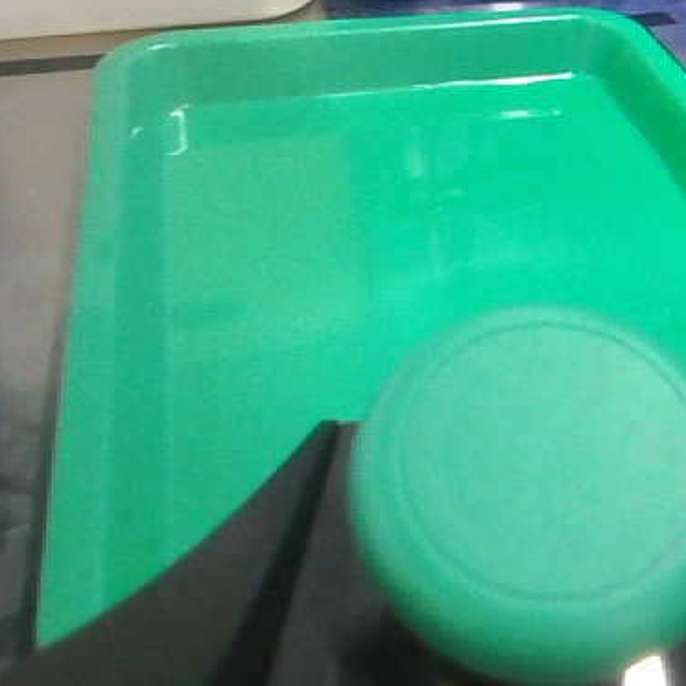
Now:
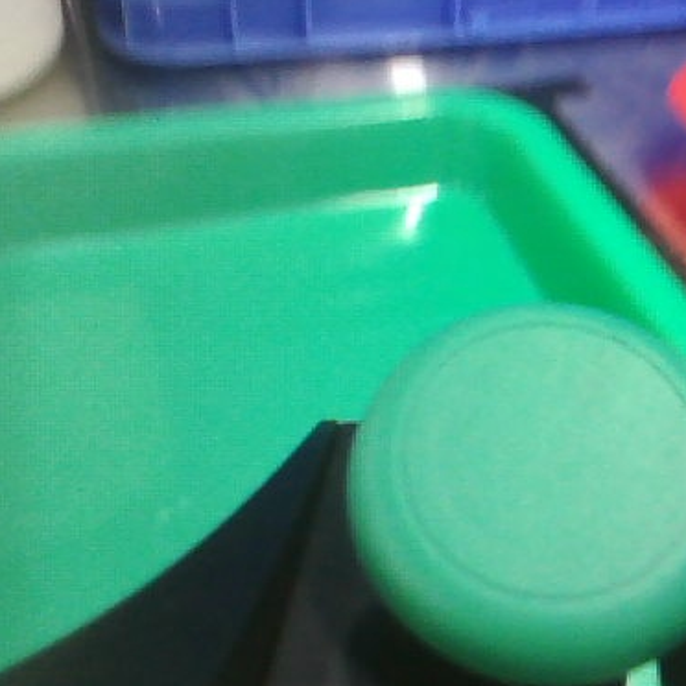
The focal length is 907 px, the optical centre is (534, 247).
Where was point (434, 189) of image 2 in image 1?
[567, 75]
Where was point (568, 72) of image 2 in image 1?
[660, 10]
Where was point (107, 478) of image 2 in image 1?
[394, 199]
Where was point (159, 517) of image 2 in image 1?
[425, 216]
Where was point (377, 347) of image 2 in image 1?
[536, 152]
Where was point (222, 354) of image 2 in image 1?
[447, 150]
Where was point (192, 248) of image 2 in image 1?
[422, 98]
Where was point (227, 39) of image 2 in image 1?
out of view
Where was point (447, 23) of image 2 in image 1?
out of view
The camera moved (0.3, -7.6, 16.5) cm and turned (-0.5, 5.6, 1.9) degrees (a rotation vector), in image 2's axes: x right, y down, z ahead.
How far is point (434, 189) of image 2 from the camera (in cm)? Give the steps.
Same point in image 1: (567, 75)
Lens distortion: small
Without the rotation = (567, 75) rotated by (0.5, -5.6, -1.9) degrees = (472, 67)
Shift in y = 67 - 189 = -122 px
Pixels from centre = 67 - 247 = -180 px
Depth = (focal length * move down - pixels from centre * move ahead) / shift = (907 * (-7.6) - (-180) * 16.5) / (-122) = (-6893.2 - (-2970)) / (-122) = -3923.2 / (-122) = 32.2 cm
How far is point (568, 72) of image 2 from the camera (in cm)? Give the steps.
Same point in image 1: (660, 10)
Lens distortion: small
Without the rotation = (660, 10) rotated by (0.5, -5.6, -1.9) degrees = (563, 1)
Shift in y = 1 - 72 = -71 px
Pixels from centre = 1 - 247 = -246 px
Depth = (focal length * move down - pixels from centre * move ahead) / shift = (907 * (-7.6) - (-246) * 16.5) / (-71) = (-6893.2 - (-4059)) / (-71) = -2834.2 / (-71) = 39.9 cm
